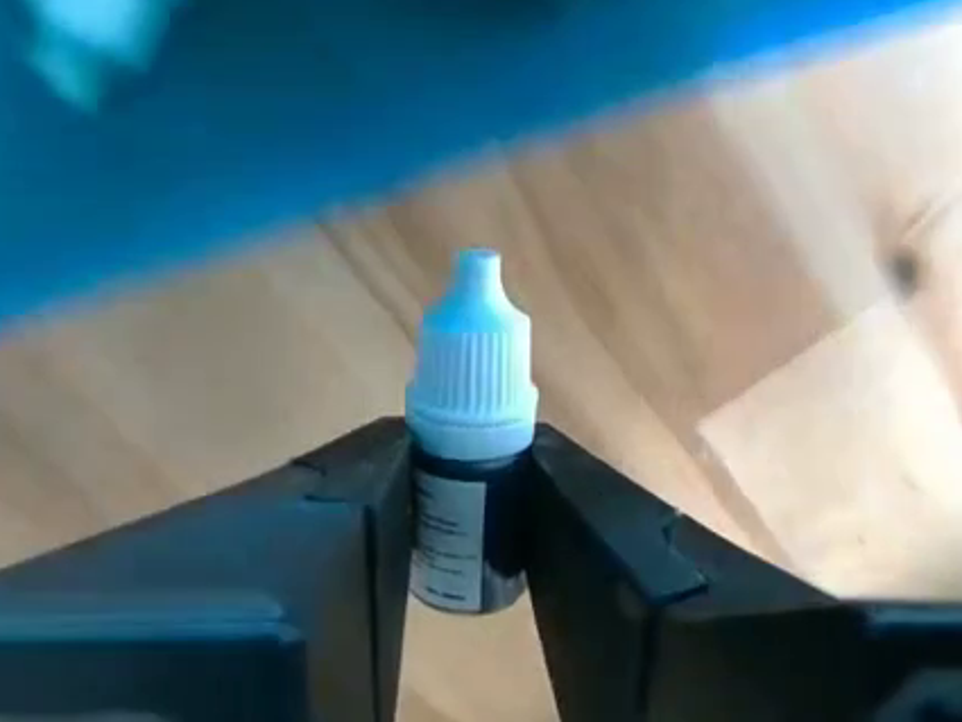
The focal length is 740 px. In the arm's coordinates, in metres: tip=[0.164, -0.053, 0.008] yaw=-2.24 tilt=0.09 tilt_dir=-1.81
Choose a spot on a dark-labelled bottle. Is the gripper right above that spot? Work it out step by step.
Dark-labelled bottle: at (469, 460)
Going straight down, the gripper lands at: (472, 451)
Error right in the picture ~ -0.003 m
Error up in the picture ~ 0.008 m
Picture right, in the arm's axes = (cos(yaw), sin(yaw)) = (cos(-2.24), sin(-2.24)) = (-0.620, -0.784)
Picture up, in the arm's axes = (-sin(yaw), cos(yaw)) = (0.784, -0.620)
Move = error right * picture right + error up * picture up = -0.003 * (-0.620, -0.784) + 0.008 * (0.784, -0.620) = (0.008, -0.003) m
New position = tip + move = (0.164, -0.053) + (0.008, -0.003) = (0.172, -0.056) m
Length of the move = sqrt(0.008**2 + (-0.003)**2) = 0.009 m
Lined up (within 0.02 m)? 0.009 < 0.02, so yes
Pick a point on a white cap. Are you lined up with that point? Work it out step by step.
White cap: at (471, 347)
Going straight down, the gripper lands at: (472, 451)
Error right in the picture ~ -0.003 m
Error up in the picture ~ 0.022 m
Picture right, in the arm's axes = (cos(yaw), sin(yaw)) = (cos(-2.24), sin(-2.24)) = (-0.620, -0.784)
Picture up, in the arm's axes = (-sin(yaw), cos(yaw)) = (0.784, -0.620)
Move = error right * picture right + error up * picture up = -0.003 * (-0.620, -0.784) + 0.022 * (0.784, -0.620) = (0.019, -0.011) m
New position = tip + move = (0.164, -0.053) + (0.019, -0.011) = (0.183, -0.064) m
Length of the move = sqrt(0.019**2 + (-0.011)**2) = 0.022 m
Lined up (within 0.02 m)? 0.022 >= 0.02, so no
